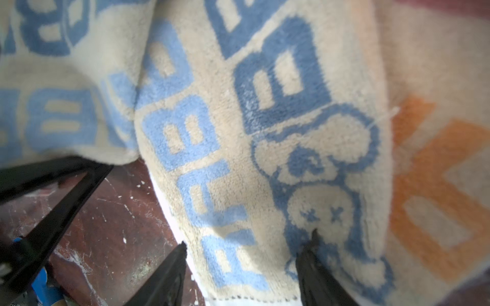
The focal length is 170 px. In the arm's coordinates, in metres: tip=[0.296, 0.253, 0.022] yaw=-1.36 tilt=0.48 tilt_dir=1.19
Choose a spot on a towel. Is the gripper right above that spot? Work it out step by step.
Towel: at (300, 116)
Spot straight below the gripper: (242, 242)
Offset right in the image ≈ 0.028 m
Offset up in the image ≈ 0.068 m
Image right, in the arm's axes = (cos(yaw), sin(yaw)) = (cos(-1.36), sin(-1.36)) = (0.209, -0.978)
Image up, in the arm's axes = (-sin(yaw), cos(yaw)) = (0.978, 0.209)
Move = offset right * image right + offset up * image up = 0.028 * (0.209, -0.978) + 0.068 * (0.978, 0.209) = (0.072, -0.013) m
New position = tip + move = (0.296, 0.253) + (0.072, -0.013) = (0.368, 0.240) m
Length of the move = sqrt(0.072^2 + (-0.013)^2) = 0.073 m
Lined up (within 0.02 m)? 0.073 >= 0.02, so no
